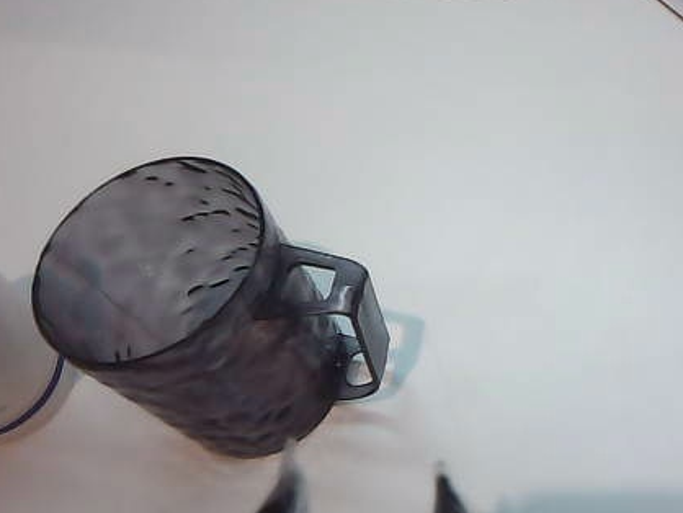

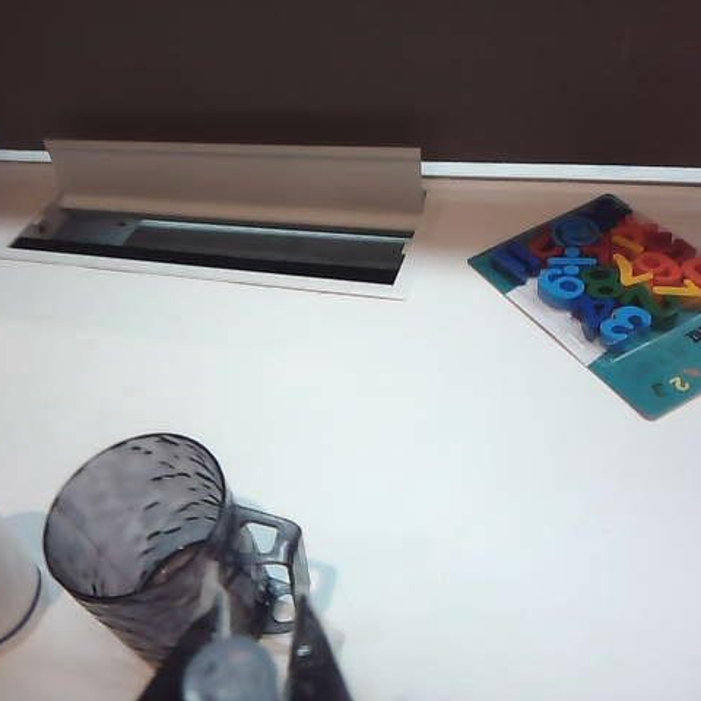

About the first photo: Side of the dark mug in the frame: left.
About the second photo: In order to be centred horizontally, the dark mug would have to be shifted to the right.
